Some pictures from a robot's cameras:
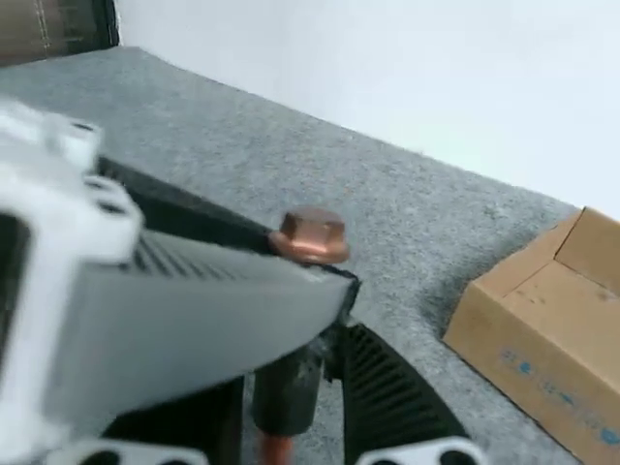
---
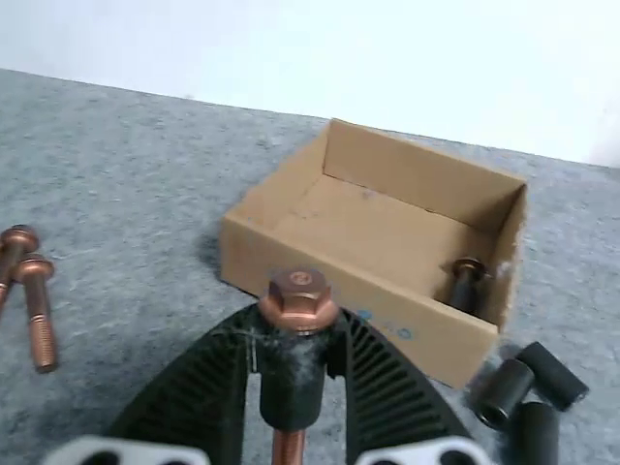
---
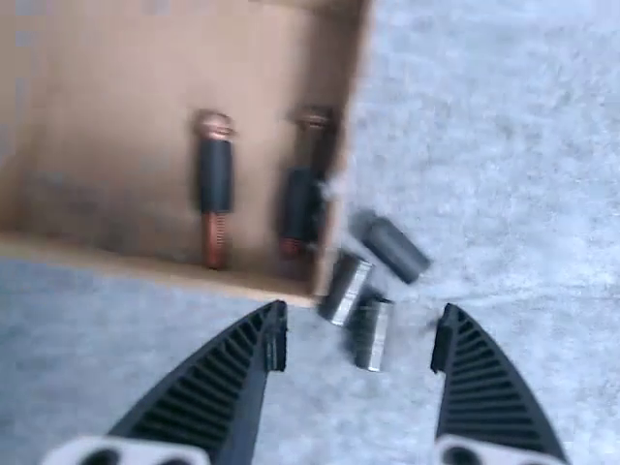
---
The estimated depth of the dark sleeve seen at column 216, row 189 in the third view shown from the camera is 21.0 cm.
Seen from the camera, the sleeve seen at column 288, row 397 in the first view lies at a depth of 11.3 cm.
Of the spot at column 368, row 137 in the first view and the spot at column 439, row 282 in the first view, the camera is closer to the spot at column 439, row 282 in the first view.
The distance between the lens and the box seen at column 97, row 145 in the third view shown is 22.2 cm.
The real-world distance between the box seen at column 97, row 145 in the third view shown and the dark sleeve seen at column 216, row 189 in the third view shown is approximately 6.8 cm.
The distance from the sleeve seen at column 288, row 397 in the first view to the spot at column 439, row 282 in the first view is 22.5 cm.
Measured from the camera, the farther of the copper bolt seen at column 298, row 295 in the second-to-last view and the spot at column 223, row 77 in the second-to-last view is the spot at column 223, row 77 in the second-to-last view.
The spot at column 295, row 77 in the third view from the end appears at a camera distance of 53.7 cm.
